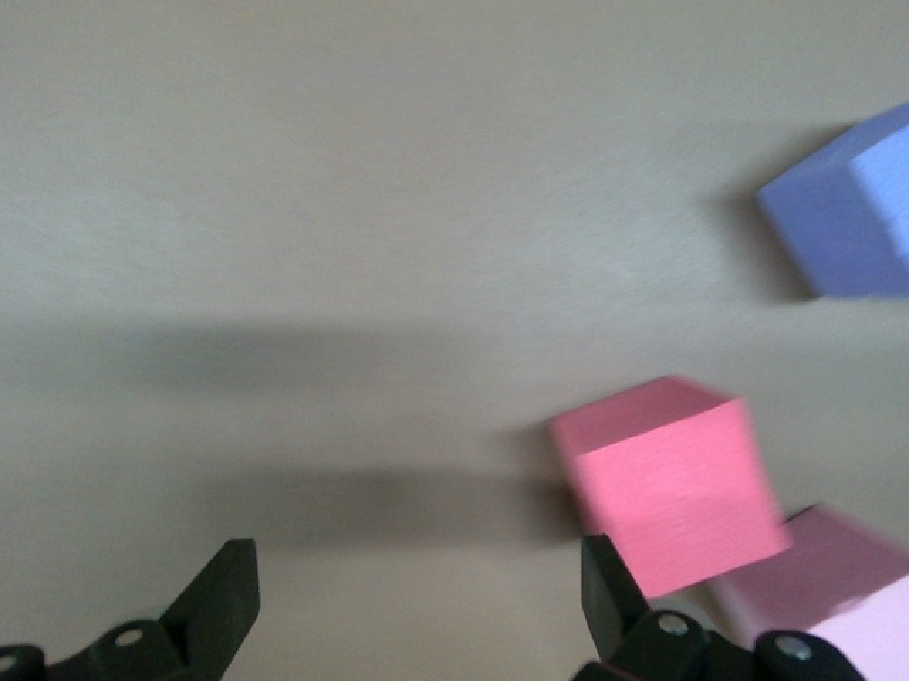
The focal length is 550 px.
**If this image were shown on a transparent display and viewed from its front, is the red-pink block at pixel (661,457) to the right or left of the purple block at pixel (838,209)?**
left

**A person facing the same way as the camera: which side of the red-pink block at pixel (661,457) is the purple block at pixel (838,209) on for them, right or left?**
right

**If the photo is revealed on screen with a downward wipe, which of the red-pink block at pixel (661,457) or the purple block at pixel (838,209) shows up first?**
the purple block

